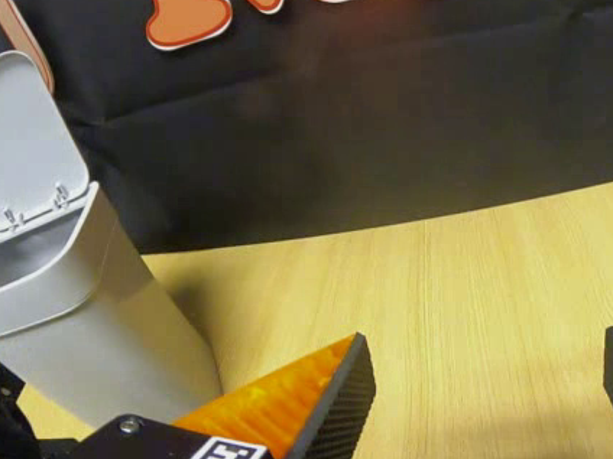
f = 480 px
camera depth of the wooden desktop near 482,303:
0.516m
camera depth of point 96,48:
0.556m
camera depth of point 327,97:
0.554m
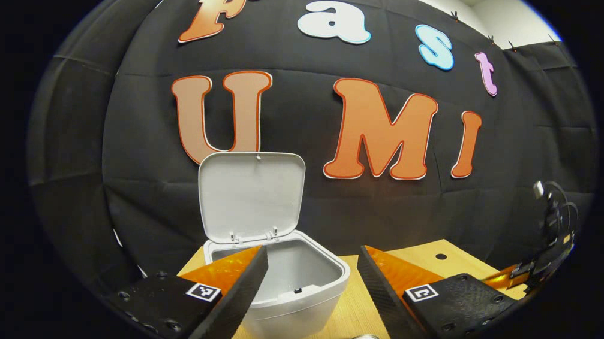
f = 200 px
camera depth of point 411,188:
0.609m
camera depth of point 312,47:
0.471m
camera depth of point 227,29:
0.438m
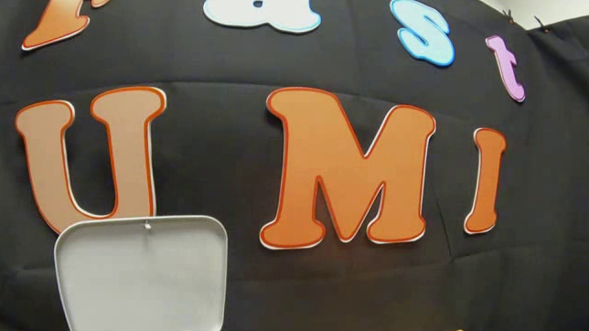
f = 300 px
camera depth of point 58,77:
0.428m
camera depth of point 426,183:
0.617m
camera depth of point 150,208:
0.448m
